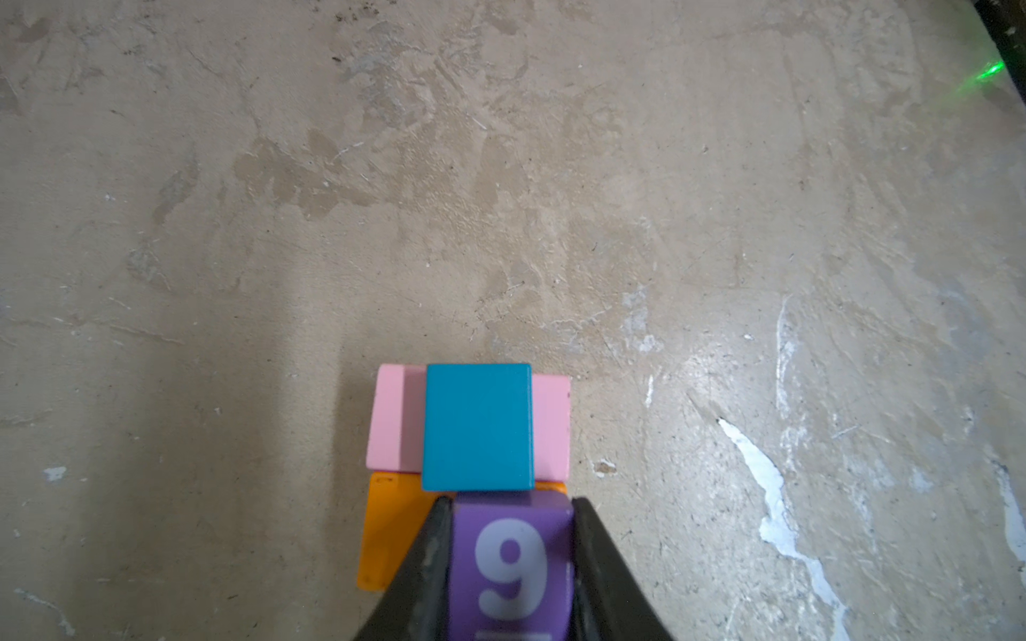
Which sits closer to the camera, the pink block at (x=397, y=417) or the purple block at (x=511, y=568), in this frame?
the purple block
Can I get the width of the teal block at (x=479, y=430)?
roughly 28 millimeters
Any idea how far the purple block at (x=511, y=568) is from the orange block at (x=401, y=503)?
roughly 38 millimeters
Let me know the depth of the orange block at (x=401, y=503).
roughly 103 millimeters
